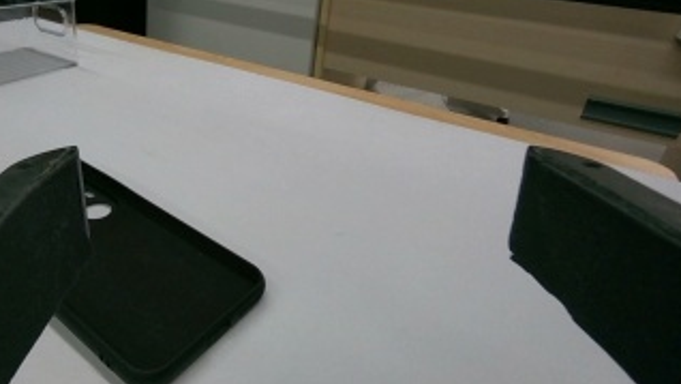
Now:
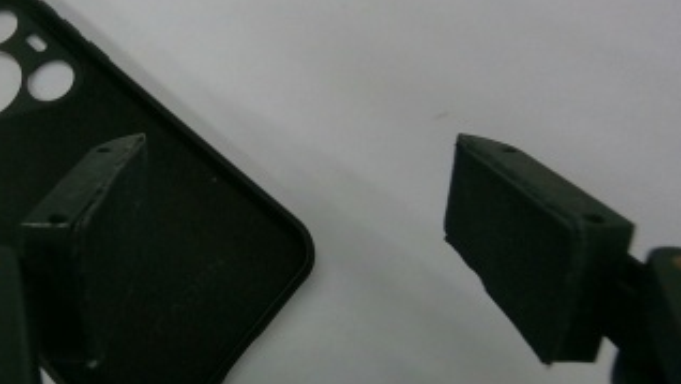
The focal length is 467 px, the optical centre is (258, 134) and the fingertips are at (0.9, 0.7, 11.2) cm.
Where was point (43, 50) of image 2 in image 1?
[93, 197]
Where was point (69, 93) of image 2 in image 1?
[108, 215]
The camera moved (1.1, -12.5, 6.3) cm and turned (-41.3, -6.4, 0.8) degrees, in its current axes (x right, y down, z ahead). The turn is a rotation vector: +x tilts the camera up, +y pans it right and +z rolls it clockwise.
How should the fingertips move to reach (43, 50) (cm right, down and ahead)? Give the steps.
Same point in image 1: (93, 197)
Lens distortion: small
Corrected for the turn = (93, 197) rotated by (41.3, 6.4, -0.8) degrees = (126, -170)
Parallax in y = -170 - 50 = -220 px
Pixels from centre = -170 - 134 = -304 px
Depth = (focal length * move down - pixels from centre * move ahead) / parallax = (467 * (-12.5) - (-304) * 6.3) / (-220) = (-5837.5 - (-1915.2)) / (-220) = -3922.3 / (-220) = 17.8 cm
Right of the camera = (x - centre x) * depth / focal length = (43 - 258) * 17.8 / 467 = -8.2 cm
Down from the camera = (y - centre y) * depth / focal length = (50 - 134) * 17.8 / 467 = -3.2 cm
Offset = (right, down, depth) - fingertips = (-8.2, -3.2, 17.8) - (0.9, 0.7, 11.2) = (-9.1, -3.9, 6.6) cm
Is that point where the fingertips would close? no
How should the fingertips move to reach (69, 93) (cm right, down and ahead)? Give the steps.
Same point in image 1: (108, 215)
Lens distortion: small
Corrected for the turn = (108, 215) rotated by (41.3, 6.4, -0.8) degrees = (147, -147)
Parallax in y = -147 - 93 = -240 px
Pixels from centre = -147 - 134 = -281 px
Depth = (focal length * move down - pixels from centre * move ahead) / parallax = (467 * (-12.5) - (-281) * 6.3) / (-240) = (-5837.5 - (-1770.3)) / (-240) = -4067.2 / (-240) = 16.9 cm
Right of the camera = (x - centre x) * depth / focal length = (69 - 258) * 16.9 / 467 = -6.8 cm
Down from the camera = (y - centre y) * depth / focal length = (93 - 134) * 16.9 / 467 = -1.5 cm
Offset = (right, down, depth) - fingertips = (-6.8, -1.5, 16.9) - (0.9, 0.7, 11.2) = (-7.7, -2.2, 5.7) cm
Is that point where the fingertips would close? no
